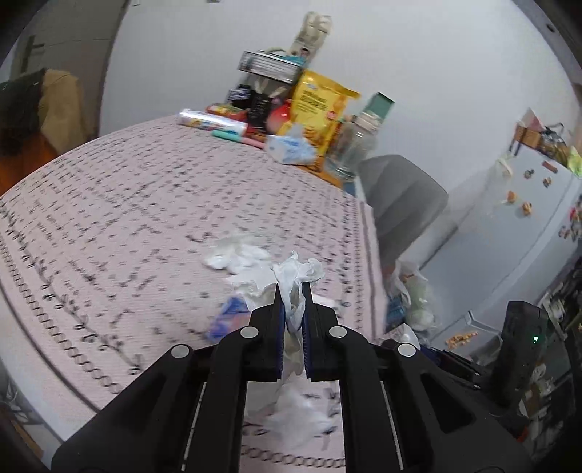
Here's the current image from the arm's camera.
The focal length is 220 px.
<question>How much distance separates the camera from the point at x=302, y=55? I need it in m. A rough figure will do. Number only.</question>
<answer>0.74</answer>
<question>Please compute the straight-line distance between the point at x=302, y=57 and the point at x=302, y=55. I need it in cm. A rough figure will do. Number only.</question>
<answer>1</answer>
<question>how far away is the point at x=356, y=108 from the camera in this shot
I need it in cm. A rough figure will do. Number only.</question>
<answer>89</answer>
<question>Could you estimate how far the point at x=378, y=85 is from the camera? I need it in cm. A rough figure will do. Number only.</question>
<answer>80</answer>
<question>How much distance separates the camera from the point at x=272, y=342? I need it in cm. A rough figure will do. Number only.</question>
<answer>7</answer>
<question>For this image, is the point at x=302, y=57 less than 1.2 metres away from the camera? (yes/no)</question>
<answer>Yes.</answer>
